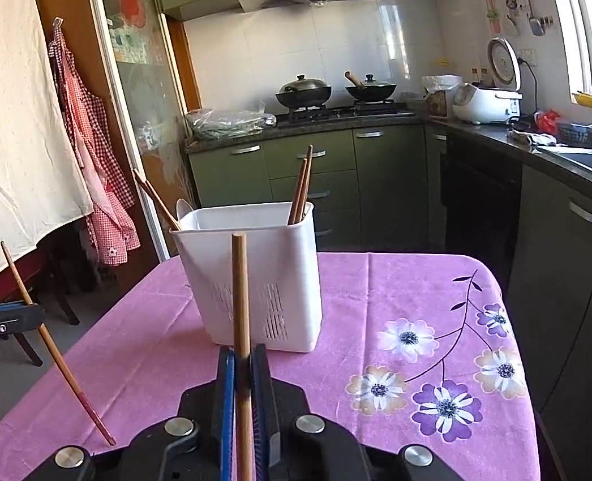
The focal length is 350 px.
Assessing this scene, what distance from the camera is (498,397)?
0.277 metres

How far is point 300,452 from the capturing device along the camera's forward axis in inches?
2.78

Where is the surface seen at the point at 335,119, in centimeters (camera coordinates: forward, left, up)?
(178.1, -22.7, 64.6)

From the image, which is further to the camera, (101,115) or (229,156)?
(229,156)

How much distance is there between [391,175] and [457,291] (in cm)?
148.1

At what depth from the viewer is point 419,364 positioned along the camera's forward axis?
0.339 metres

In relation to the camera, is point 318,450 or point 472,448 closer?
point 318,450

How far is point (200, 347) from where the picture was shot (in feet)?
1.335

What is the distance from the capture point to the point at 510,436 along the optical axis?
0.770 ft

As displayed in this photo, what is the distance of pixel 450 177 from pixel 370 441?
1.421 m

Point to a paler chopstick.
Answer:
(241, 321)

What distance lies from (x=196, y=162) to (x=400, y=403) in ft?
5.656

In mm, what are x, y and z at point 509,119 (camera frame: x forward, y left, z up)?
(1283, -971, 551)

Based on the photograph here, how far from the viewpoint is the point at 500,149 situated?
99.7 cm

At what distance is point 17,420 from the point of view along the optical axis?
28.5cm

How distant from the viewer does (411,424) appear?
27.2cm

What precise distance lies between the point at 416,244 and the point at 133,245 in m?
1.561

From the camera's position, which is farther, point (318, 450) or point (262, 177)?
point (262, 177)

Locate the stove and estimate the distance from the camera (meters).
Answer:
(345, 112), 1.866 meters
